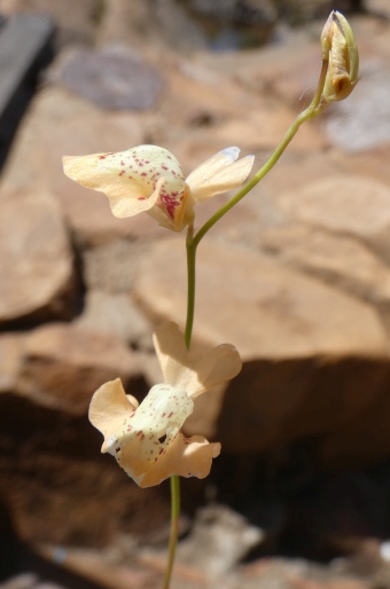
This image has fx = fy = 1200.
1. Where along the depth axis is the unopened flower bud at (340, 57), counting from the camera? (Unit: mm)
It's about 106 mm away.
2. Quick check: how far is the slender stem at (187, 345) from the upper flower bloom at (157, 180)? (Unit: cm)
approx 1.8 cm
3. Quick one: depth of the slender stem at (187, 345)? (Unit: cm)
12.0 cm.
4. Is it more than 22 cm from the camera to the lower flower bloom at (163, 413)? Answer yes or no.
no
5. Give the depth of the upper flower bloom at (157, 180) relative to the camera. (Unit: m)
Close to 0.113 m.
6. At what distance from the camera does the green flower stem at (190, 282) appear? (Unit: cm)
Depth: 11.4 cm.
